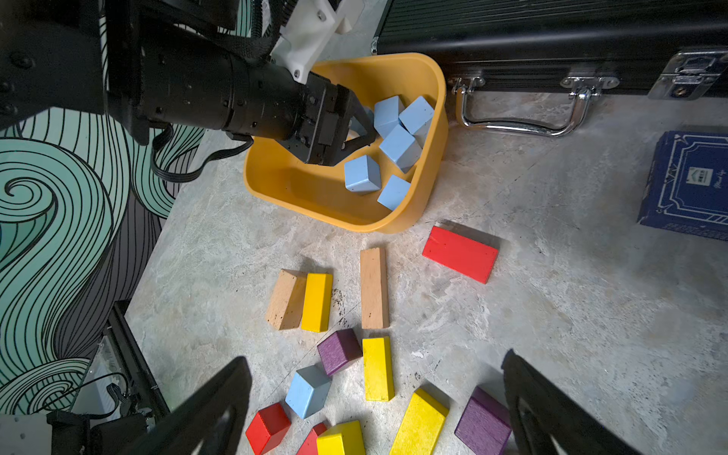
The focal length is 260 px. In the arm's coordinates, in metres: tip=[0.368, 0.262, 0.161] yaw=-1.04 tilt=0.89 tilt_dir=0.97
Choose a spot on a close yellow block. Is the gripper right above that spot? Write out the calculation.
Close yellow block: at (425, 414)
Where the gripper would land: (452, 338)
Error right in the picture ≈ -0.024 m
Error up in the picture ≈ -0.054 m
Picture right, in the arm's axes = (cos(yaw), sin(yaw)) = (cos(-1.04), sin(-1.04)) = (0.506, -0.862)
Picture up, in the arm's axes = (-sin(yaw), cos(yaw)) = (0.862, 0.506)
Move = error right × picture right + error up × picture up = -0.024 × (0.506, -0.862) + (-0.054) × (0.862, 0.506) = (-0.059, -0.007) m
Target = tip + move = (0.368, 0.262) + (-0.059, -0.007) = (0.309, 0.255) m
Distance to move = √((-0.059)² + (-0.007)²) = 0.059 m
Lined up (within 0.02 m)? 0.059 ≥ 0.02, so no
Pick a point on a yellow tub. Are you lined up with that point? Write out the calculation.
Yellow tub: at (307, 188)
Where the gripper would land: (452, 338)
Error right in the picture ≈ -0.172 m
Error up in the picture ≈ 0.168 m
Picture right, in the arm's axes = (cos(yaw), sin(yaw)) = (cos(-1.04), sin(-1.04)) = (0.506, -0.862)
Picture up, in the arm's axes = (-sin(yaw), cos(yaw)) = (0.862, 0.506)
Move = error right × picture right + error up × picture up = -0.172 × (0.506, -0.862) + 0.168 × (0.862, 0.506) = (0.058, 0.233) m
Target = tip + move = (0.368, 0.262) + (0.058, 0.233) = (0.426, 0.495) m
Distance to move = √(0.058² + 0.233²) = 0.240 m
Lined up (within 0.02 m)? 0.240 ≥ 0.02, so no
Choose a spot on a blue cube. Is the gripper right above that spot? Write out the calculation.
Blue cube: at (393, 195)
Where the gripper would land: (452, 338)
Error right in the picture ≈ -0.038 m
Error up in the picture ≈ 0.122 m
Picture right, in the arm's axes = (cos(yaw), sin(yaw)) = (cos(-1.04), sin(-1.04)) = (0.506, -0.862)
Picture up, in the arm's axes = (-sin(yaw), cos(yaw)) = (0.862, 0.506)
Move = error right × picture right + error up × picture up = -0.038 × (0.506, -0.862) + 0.122 × (0.862, 0.506) = (0.086, 0.094) m
Target = tip + move = (0.368, 0.262) + (0.086, 0.094) = (0.454, 0.356) m
Distance to move = √(0.086² + 0.094²) = 0.127 m
Lined up (within 0.02 m)? 0.127 ≥ 0.02, so no
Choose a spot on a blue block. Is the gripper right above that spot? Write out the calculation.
Blue block: at (307, 392)
Where the gripper would land: (452, 338)
Error right in the picture ≈ -0.137 m
Error up in the picture ≈ -0.050 m
Picture right, in the arm's axes = (cos(yaw), sin(yaw)) = (cos(-1.04), sin(-1.04)) = (0.506, -0.862)
Picture up, in the arm's axes = (-sin(yaw), cos(yaw)) = (0.862, 0.506)
Move = error right × picture right + error up × picture up = -0.137 × (0.506, -0.862) + (-0.050) × (0.862, 0.506) = (-0.112, 0.093) m
Target = tip + move = (0.368, 0.262) + (-0.112, 0.093) = (0.256, 0.355) m
Distance to move = √((-0.112)² + 0.093²) = 0.146 m
Lined up (within 0.02 m)? 0.146 ≥ 0.02, so no
